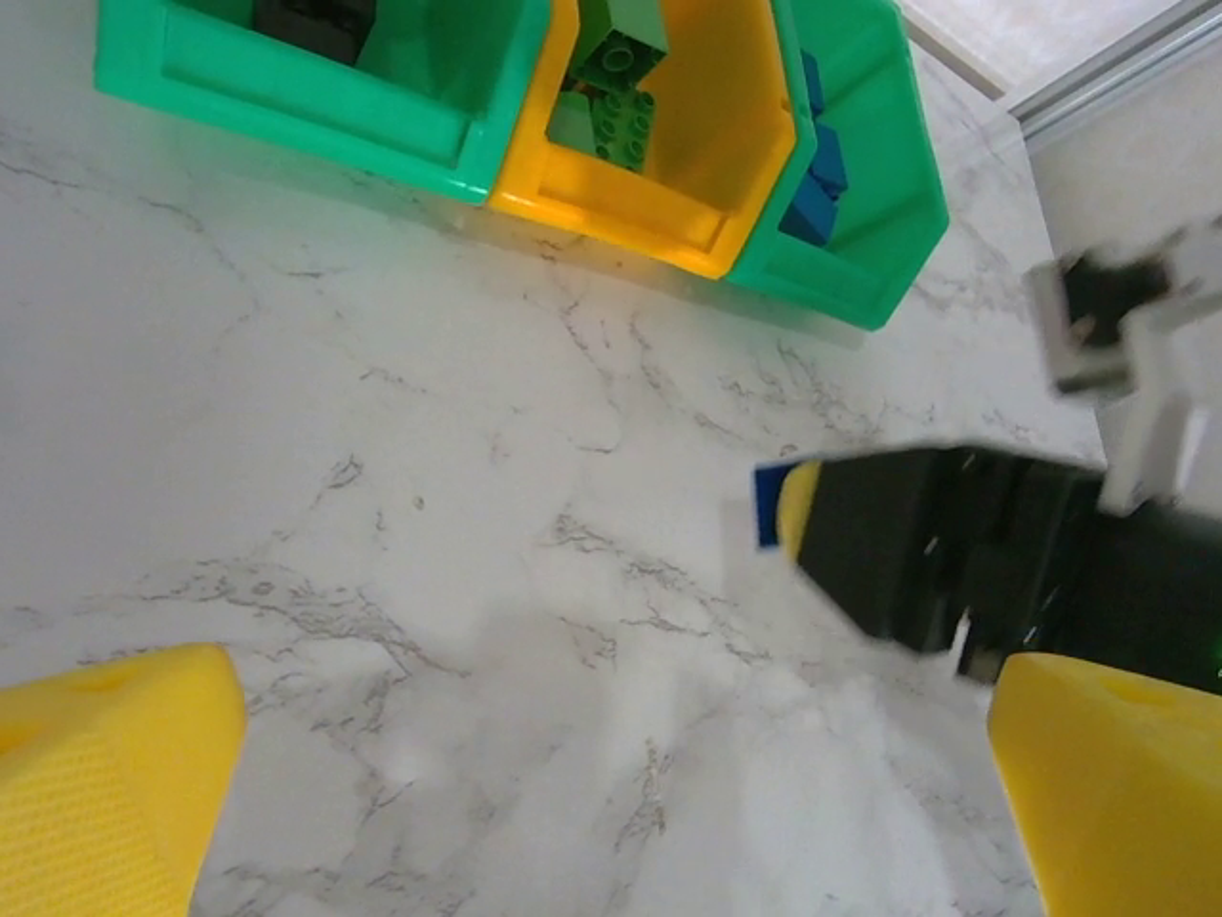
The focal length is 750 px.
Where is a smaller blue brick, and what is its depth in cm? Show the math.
Location: (833, 157)
Endpoints: (818, 124), (833, 199)
Span in pixels = sqrt((833 - 818)**2 + (199 - 124)**2) = 76 px
Real span ~ 4.5 cm
Depth = focal length * real span / span in pixels = 750 * 4.5 / 76 = 44.4 cm
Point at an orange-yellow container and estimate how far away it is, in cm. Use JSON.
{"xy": [722, 128], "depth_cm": 33.9}
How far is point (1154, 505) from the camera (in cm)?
19.2
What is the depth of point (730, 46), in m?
0.340
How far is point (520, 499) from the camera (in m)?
0.283
